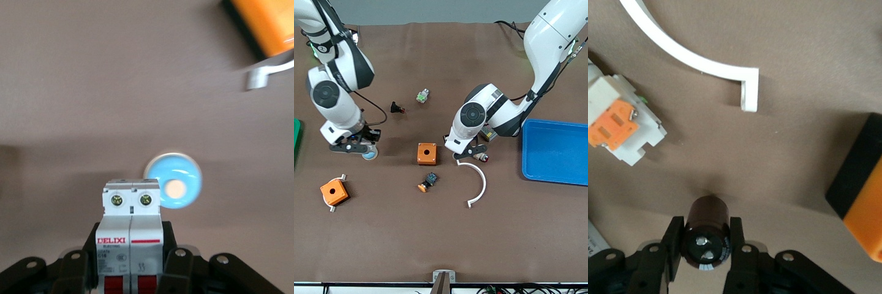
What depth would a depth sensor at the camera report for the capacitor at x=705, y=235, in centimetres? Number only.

13.5

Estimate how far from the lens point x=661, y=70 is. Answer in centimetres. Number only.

15.4

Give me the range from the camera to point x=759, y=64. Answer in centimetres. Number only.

15.7

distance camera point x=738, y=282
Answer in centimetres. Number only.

8.6

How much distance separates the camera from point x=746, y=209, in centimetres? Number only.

19.4

